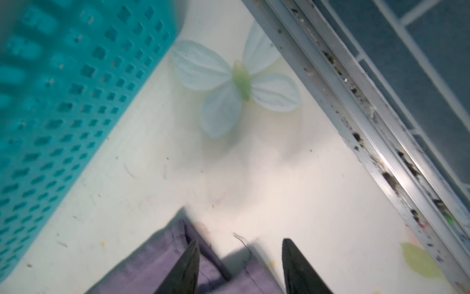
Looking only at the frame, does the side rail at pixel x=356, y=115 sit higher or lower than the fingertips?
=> Higher
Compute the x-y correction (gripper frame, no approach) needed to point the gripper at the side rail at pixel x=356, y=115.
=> Right 120 mm and up 44 mm
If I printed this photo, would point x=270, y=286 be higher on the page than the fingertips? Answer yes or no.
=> No
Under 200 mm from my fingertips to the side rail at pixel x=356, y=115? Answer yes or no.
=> Yes
